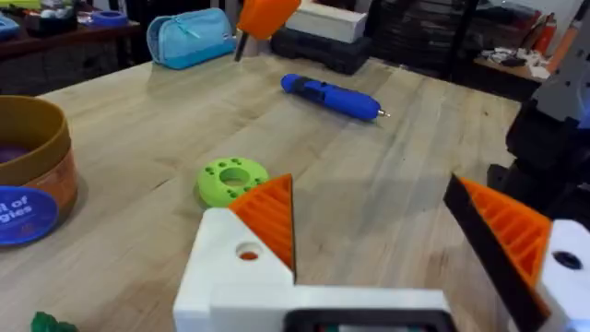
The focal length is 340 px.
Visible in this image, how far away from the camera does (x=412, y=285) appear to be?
1.134 ft

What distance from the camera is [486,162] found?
1.886 feet

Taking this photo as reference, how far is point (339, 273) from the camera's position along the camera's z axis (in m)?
0.345

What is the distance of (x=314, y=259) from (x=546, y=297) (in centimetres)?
27.1

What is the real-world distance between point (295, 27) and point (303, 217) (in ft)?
2.143

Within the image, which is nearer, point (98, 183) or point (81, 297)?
point (81, 297)

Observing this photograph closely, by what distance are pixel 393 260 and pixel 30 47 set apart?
1353 millimetres

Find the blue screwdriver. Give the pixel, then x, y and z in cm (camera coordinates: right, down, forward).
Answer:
[333, 95], at (7.9, -14.3, 65.0)

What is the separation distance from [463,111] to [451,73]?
3.522ft

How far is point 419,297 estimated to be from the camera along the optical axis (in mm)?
85

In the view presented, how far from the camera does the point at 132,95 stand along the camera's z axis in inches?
23.58

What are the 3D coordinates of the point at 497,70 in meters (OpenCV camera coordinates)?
(0.956, -0.461, 1.565)

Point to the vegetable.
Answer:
(51, 324)

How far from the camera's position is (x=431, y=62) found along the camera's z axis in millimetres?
1726

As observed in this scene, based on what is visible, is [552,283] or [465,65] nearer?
[552,283]

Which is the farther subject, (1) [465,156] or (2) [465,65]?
(2) [465,65]

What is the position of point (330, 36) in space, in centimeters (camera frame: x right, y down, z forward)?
(9.9, -34.6, 87.3)

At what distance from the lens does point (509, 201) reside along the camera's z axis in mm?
137

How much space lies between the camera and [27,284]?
289mm

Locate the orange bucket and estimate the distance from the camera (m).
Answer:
(27,184), 0.288 m
